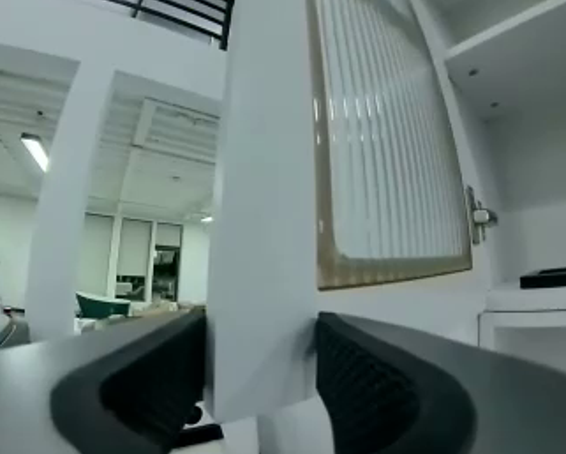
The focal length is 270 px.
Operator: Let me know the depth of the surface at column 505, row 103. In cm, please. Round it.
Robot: 37
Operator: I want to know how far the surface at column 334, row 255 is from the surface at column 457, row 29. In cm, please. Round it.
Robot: 69
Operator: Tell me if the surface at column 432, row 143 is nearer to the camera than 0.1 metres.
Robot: no
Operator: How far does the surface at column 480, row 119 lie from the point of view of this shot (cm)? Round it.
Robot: 39
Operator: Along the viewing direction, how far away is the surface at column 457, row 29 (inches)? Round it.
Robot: 18
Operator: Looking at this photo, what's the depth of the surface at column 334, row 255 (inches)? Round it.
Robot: 5
